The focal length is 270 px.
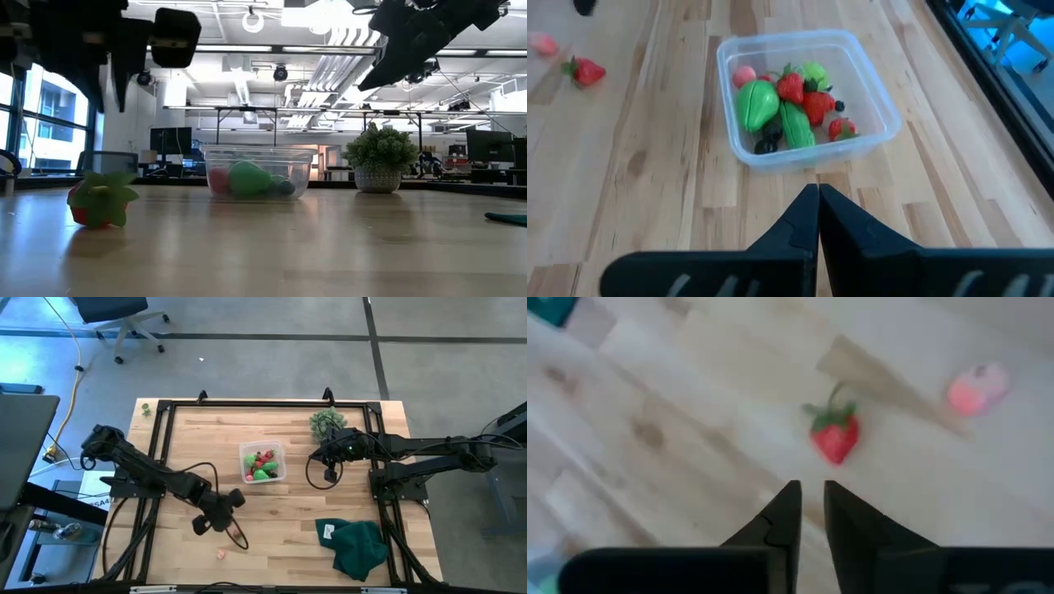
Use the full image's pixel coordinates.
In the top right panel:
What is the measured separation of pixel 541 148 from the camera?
0.965ft

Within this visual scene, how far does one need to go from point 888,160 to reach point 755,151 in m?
0.160

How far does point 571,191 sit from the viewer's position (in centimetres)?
27.3

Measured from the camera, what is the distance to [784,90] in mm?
308

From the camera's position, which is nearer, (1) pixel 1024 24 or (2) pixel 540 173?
(2) pixel 540 173

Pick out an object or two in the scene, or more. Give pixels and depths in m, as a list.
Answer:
- filled tupperware (807, 93): 0.336 m

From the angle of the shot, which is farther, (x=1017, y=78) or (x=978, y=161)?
(x=1017, y=78)

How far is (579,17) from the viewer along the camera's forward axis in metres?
0.411

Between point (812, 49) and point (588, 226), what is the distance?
1.033 ft

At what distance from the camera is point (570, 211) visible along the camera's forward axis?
26.3 cm

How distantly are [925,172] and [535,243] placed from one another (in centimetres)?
41.0

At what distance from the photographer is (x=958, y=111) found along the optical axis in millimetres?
381

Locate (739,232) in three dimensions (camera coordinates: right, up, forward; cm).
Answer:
(-5.5, -8.2, 26.8)

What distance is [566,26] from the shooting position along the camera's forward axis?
15.71 inches

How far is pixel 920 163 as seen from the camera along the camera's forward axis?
0.328 metres

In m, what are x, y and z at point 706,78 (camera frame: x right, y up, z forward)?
(-0.122, 0.100, 0.370)

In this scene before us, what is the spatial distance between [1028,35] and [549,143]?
113.50 inches
